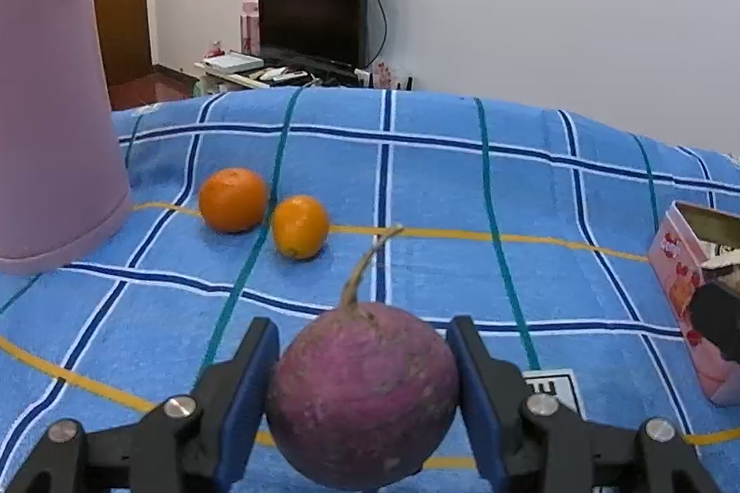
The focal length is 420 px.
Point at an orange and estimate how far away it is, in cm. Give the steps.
Pixel: (235, 194)
Edge pixels: (198, 200), (267, 200)
Span in pixels = 267 - 198 = 69 px
True span ≈ 4.7 cm
Depth = focal length · true span / span in pixels = 420 · 4.7 / 69 = 28.6 cm
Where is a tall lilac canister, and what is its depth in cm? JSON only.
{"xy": [59, 188], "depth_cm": 21.8}
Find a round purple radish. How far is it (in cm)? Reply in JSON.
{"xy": [363, 392], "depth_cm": 8.2}
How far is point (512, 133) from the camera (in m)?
0.317
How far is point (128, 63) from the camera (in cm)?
358.9
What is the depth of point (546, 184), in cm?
30.1
